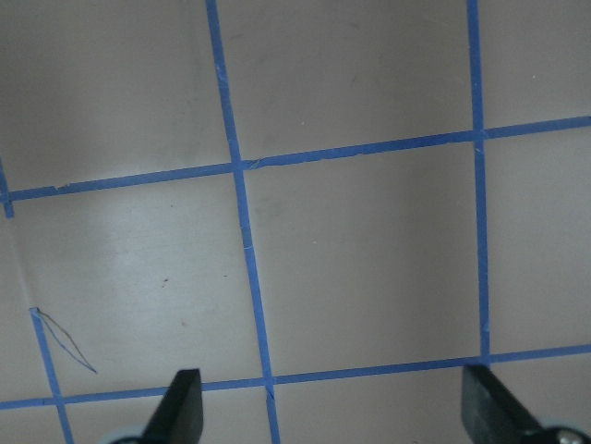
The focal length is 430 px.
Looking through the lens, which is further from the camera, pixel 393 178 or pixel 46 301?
pixel 46 301

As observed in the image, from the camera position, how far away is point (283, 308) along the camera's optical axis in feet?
1.515

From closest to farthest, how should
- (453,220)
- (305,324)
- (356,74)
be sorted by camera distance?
(356,74) < (453,220) < (305,324)

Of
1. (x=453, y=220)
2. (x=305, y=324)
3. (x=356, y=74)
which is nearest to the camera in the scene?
(x=356, y=74)

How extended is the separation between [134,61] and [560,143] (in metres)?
0.420

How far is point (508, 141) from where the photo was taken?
41.7 centimetres

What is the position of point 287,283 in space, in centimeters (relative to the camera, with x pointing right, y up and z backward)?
(-1.0, -6.5, -45.6)

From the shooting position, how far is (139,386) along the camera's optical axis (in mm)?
488

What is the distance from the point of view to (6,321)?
0.477 meters

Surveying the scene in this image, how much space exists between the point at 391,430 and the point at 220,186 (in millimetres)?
334

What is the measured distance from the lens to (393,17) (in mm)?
397

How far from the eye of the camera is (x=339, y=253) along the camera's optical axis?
44.7cm

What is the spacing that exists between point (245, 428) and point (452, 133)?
1.293ft

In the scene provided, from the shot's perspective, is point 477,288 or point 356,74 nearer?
point 356,74

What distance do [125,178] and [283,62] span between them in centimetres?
19.8

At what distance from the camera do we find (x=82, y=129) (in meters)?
0.429

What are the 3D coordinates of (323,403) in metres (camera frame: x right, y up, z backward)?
(0.030, -0.205, -0.484)

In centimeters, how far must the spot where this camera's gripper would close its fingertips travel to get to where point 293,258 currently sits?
29.1

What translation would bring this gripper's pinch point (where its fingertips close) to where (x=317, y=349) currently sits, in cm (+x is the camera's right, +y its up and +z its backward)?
(1.0, -8.1, -31.0)

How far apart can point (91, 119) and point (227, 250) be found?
18.7 centimetres

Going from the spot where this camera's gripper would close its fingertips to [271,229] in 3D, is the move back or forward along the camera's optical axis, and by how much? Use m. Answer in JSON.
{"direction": "forward", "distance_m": 0.284}

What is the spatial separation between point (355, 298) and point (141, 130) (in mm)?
278

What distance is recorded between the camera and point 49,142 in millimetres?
433

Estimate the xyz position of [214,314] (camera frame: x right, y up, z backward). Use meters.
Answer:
(-0.090, -0.101, -0.466)

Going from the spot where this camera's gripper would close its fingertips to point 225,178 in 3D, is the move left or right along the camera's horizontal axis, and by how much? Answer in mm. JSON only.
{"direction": "left", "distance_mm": 84}

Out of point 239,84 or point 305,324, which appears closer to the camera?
point 239,84

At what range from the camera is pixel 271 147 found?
42.6 cm
